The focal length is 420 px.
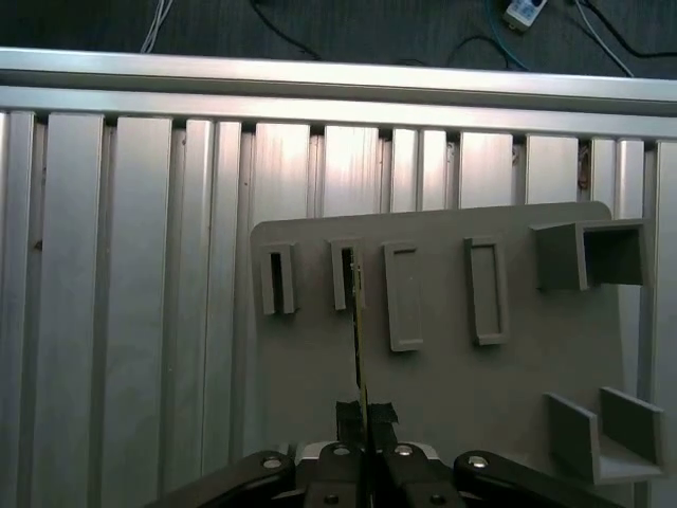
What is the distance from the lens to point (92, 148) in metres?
0.24

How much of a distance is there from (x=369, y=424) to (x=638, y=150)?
23.3 cm

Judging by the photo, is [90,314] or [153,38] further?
[153,38]

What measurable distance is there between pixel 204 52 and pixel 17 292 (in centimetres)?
103.5

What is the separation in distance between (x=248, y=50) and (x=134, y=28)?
304mm

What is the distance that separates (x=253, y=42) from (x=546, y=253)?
1086mm

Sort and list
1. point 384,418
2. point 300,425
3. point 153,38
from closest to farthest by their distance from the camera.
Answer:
point 384,418 → point 300,425 → point 153,38

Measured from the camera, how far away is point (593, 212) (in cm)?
24.1

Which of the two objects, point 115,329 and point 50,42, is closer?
point 115,329

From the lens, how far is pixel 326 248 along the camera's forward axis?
231 mm

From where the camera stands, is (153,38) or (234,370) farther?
(153,38)

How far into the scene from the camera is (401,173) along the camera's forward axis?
0.801ft

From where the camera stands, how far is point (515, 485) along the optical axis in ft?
0.31

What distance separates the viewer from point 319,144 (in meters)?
0.25

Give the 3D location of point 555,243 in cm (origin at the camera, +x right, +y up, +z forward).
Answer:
(11.4, 0.8, 21.7)

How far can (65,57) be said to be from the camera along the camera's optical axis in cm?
23.7

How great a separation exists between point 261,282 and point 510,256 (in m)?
0.14

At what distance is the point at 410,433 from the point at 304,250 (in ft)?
0.39

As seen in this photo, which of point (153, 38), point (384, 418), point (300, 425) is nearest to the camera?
point (384, 418)

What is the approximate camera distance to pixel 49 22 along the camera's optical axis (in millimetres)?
1090

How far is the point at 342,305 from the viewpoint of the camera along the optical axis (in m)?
0.23

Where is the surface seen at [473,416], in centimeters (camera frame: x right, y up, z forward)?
(7.7, -8.8, 23.5)

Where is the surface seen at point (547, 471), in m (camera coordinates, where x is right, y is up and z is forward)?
(0.119, -0.119, 0.234)
